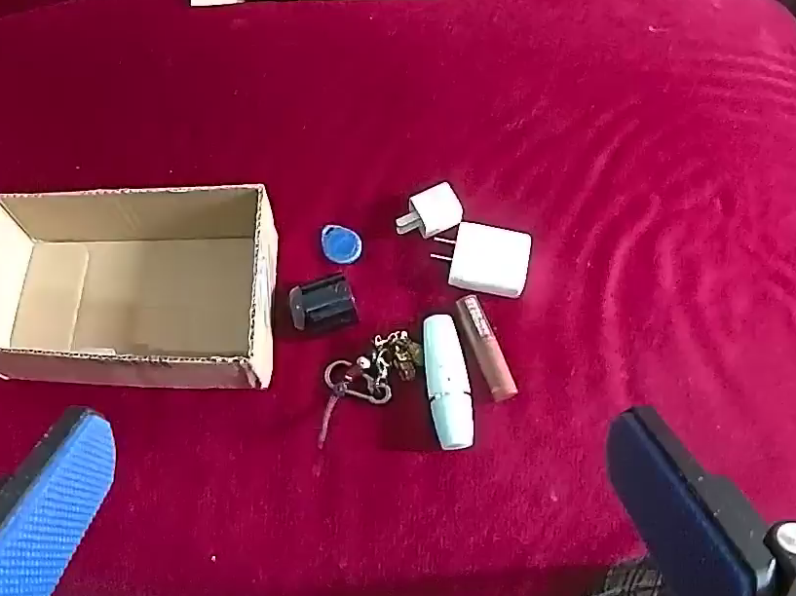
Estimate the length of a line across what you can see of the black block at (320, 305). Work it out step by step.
Real span ≈ 4.1 cm
Opposite edges: (290, 315), (353, 296)
Span in the image = √((353 − 290)² + (315 − 296)²) = 66 px
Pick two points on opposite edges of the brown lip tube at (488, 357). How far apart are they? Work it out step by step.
Real span ≈ 7.2 cm
Opposite edges: (461, 298), (508, 398)
Span in the image = √((508 − 461)² + (398 − 298)²) = 110 px
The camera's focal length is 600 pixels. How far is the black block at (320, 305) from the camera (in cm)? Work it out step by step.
Distance from the camera = focal length × real span / span in the image = 600 × 4.1 / 66 = 37.3 cm
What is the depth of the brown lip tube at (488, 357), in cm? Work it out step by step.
Distance from the camera = focal length × real span / span in the image = 600 × 7.2 / 110 = 39.3 cm
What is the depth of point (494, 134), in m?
0.458
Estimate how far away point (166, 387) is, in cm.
36.7
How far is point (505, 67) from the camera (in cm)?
48.9
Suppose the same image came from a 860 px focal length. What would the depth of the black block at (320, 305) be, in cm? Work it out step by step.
Distance from the camera = focal length × real span / span in the image = 860 × 4.1 / 66 = 53.4 cm
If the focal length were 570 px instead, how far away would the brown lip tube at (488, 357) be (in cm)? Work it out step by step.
Distance from the camera = focal length × real span / span in the image = 570 × 7.2 / 110 = 37.3 cm
